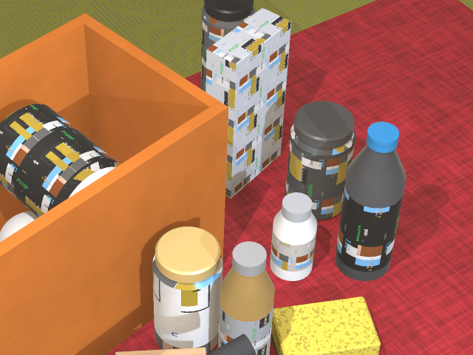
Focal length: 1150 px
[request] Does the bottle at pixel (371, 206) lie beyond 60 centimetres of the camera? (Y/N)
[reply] Y
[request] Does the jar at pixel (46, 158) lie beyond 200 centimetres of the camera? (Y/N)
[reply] N
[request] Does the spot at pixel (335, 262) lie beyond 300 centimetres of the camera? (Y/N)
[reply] N
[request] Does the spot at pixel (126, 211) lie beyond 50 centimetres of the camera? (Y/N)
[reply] Y
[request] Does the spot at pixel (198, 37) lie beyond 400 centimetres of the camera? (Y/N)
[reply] N
